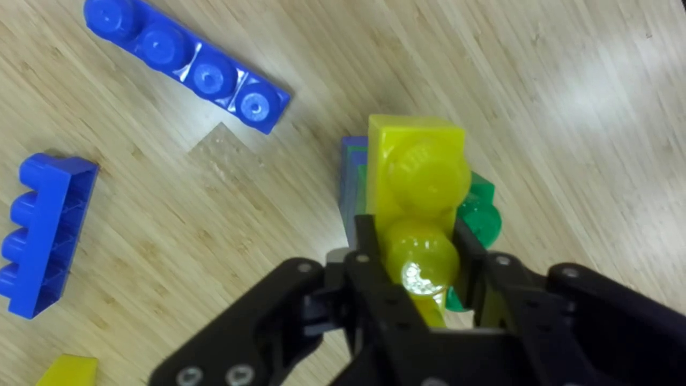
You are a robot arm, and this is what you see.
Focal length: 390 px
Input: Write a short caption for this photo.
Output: Gripper over stacked toy bricks
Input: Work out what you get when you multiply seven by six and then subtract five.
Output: The result is 37.
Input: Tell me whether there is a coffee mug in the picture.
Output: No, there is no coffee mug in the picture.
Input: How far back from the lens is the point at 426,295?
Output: Roughly 5.6 in from the viewpoint.
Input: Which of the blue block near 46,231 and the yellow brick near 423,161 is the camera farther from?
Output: The blue block is the more distant one.
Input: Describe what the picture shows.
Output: A black gripper reaches around a yellow toy brick stacked with other colored bricks on a light wood-grain surface, with blue bricks and a yellow piece lying nearby.
